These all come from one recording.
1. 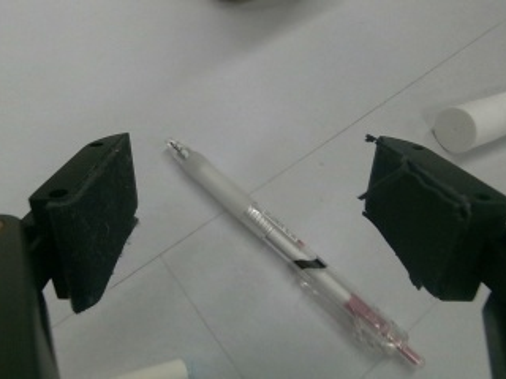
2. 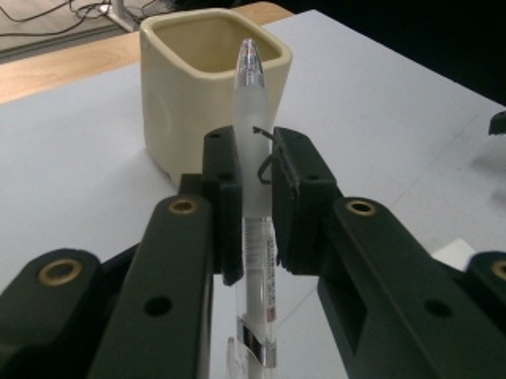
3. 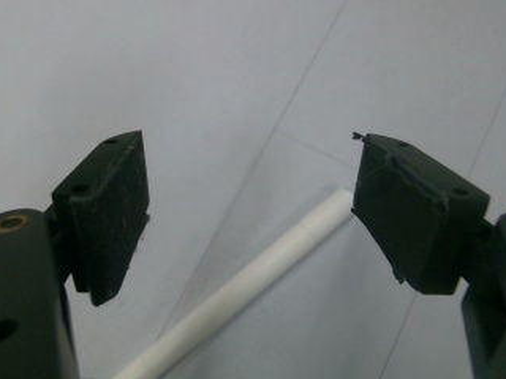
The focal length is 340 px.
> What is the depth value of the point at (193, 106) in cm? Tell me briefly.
Roughly 18.0 cm.
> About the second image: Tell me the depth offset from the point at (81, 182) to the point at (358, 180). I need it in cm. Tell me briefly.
by 6.3 cm
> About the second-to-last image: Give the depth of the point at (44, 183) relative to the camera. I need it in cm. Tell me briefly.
The point at (44, 183) sits about 24.6 cm away.
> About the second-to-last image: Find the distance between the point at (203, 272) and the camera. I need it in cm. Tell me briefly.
I'd say 6.1 cm.
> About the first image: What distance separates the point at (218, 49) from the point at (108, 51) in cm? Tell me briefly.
My estimate is 6.5 cm.
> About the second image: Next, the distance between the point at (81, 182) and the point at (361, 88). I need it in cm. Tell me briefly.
It comes to 34.0 cm.
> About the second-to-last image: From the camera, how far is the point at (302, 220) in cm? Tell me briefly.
It's roughly 8.6 cm from the lens.
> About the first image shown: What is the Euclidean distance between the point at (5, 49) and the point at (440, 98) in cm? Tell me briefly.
roughly 25.5 cm
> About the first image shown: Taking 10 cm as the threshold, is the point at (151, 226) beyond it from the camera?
yes
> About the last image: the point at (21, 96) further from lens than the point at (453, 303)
yes
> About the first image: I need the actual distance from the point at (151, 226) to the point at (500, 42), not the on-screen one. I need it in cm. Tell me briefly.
Close to 25.8 cm.
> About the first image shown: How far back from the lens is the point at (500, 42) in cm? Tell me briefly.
I'd say 24.2 cm.
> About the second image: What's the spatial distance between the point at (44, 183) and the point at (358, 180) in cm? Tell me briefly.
Around 26.1 cm, point to point.
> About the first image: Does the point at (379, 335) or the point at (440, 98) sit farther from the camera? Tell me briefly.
The point at (440, 98) is more distant.
